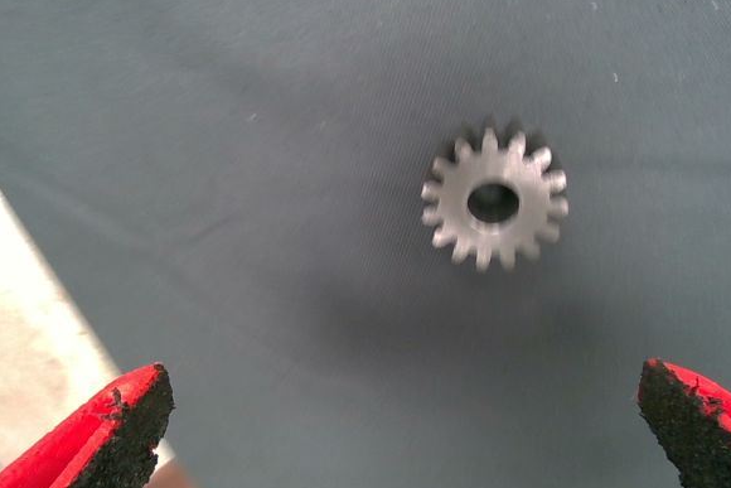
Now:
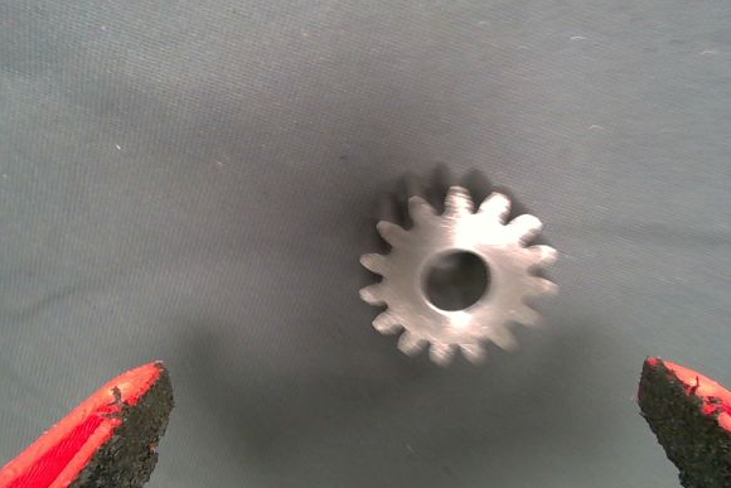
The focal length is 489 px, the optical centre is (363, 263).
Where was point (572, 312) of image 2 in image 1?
[604, 232]
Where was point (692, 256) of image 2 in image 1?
[711, 183]
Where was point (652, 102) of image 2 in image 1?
[665, 53]
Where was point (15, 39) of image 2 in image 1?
[186, 47]
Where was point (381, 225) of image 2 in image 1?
[436, 161]
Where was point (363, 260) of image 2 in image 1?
[424, 190]
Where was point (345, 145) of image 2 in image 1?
[414, 105]
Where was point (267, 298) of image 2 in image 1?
[360, 224]
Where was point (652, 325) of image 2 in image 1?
[676, 243]
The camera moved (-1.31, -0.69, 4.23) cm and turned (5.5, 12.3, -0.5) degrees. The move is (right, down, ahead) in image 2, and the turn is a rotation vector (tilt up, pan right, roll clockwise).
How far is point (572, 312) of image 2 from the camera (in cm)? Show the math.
Same point in image 1: (604, 232)
Lens distortion: small
Corrected for the turn = (604, 232) rotated by (-5.5, -12.3, 0.5) degrees = (484, 281)
Shift in x = 484 - 572 = -88 px
Pixels from centre = 484 - 363 = 121 px
Depth = (focal length · move right - pixels from centre · move ahead) / shift = (489 · (-1.31) - 121 · 4.23) / (-88) = (-640.59 - 511.83) / (-88) = -1152.42 / (-88) = 13.1 cm
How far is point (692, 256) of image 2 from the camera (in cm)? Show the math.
Same point in image 1: (711, 183)
Lens distortion: small
Corrected for the turn = (711, 183) rotated by (-5.5, -12.3, 0.5) degrees = (570, 239)
Shift in x = 570 - 692 = -122 px
Pixels from centre = 570 - 363 = 207 px
Depth = (focal length · move right - pixels from centre · move ahead) / shift = (489 · (-1.31) - 207 · 4.23) / (-122) = (-640.59 - 875.61) / (-122) = -1516.2 / (-122) = 12.4 cm
